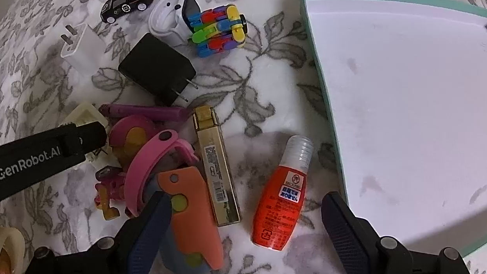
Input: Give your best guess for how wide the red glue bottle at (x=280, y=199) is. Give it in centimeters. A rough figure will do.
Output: 3 centimeters, roughly.
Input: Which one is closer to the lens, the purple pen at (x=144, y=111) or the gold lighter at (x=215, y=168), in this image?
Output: The closer one is the gold lighter.
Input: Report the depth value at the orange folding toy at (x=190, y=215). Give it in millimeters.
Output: Around 135 millimeters.
